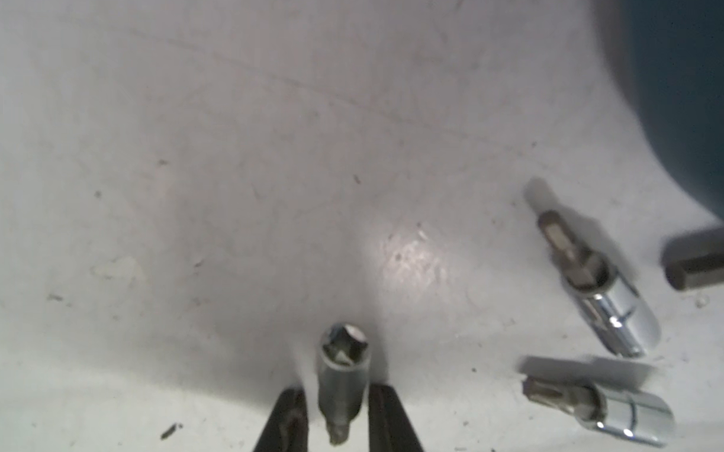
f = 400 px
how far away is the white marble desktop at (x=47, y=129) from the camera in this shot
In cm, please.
5.4 cm

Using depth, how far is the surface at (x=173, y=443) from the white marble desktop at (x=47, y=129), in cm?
7.7 cm

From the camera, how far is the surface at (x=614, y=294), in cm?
9.3 cm

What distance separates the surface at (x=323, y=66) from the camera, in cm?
5.8 cm

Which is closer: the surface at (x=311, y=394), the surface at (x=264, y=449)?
the surface at (x=264, y=449)

